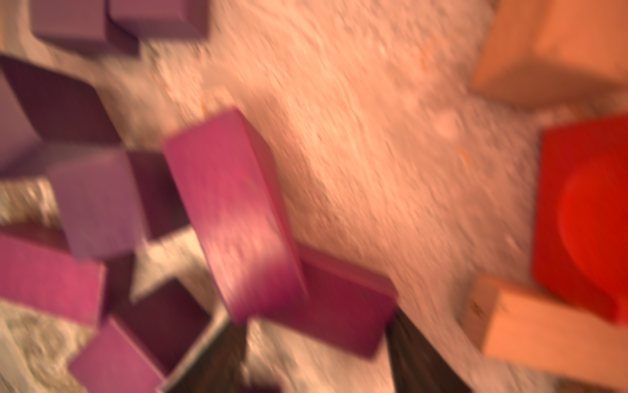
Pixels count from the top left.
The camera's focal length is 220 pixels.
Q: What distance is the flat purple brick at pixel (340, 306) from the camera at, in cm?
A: About 8.5 centimeters.
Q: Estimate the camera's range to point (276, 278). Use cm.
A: About 7.8 centimeters.
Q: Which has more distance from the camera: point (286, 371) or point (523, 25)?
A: Point (286, 371).
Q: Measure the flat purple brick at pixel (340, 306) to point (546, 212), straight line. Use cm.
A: About 8.6 centimeters.
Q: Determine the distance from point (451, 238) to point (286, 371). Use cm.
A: About 9.5 centimeters.
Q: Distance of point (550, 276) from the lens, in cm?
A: About 8.3 centimeters.
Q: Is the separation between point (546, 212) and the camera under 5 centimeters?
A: No.
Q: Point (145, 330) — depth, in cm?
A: About 8.1 centimeters.
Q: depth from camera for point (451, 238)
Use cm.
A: About 9.3 centimeters.
